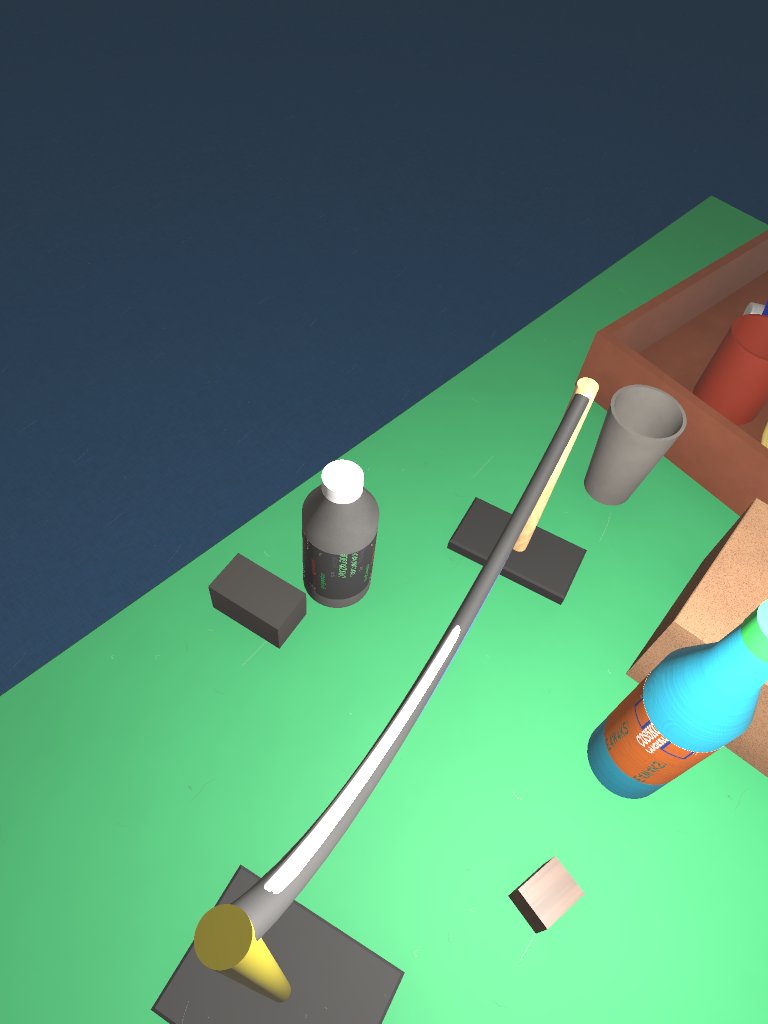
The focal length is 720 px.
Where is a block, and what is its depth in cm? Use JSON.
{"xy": [258, 600], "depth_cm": 56.9}
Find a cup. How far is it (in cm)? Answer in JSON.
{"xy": [629, 449], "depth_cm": 62.2}
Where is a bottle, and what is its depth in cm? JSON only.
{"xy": [339, 536], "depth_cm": 52.6}
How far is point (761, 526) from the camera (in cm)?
57.2
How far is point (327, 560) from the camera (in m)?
0.55
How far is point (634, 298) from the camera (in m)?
0.89
